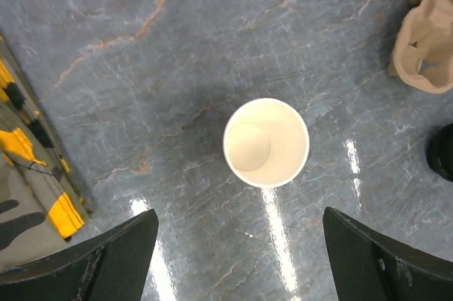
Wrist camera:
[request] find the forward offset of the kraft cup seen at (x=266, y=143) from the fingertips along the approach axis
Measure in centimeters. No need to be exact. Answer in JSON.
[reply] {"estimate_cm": 20}
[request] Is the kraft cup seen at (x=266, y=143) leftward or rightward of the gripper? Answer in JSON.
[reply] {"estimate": "right"}
